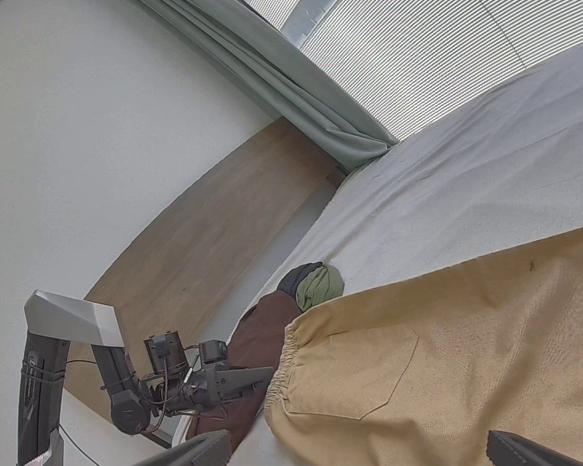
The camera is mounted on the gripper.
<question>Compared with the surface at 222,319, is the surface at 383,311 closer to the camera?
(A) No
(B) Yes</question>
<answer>B</answer>
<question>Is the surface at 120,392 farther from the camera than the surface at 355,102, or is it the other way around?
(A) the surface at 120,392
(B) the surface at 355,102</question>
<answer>B</answer>
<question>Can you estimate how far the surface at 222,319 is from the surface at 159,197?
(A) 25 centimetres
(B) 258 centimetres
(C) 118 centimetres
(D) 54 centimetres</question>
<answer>D</answer>
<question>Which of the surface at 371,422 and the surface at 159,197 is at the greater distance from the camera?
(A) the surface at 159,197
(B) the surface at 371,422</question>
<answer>A</answer>
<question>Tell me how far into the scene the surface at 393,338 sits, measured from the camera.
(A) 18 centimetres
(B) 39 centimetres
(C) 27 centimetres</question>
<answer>C</answer>
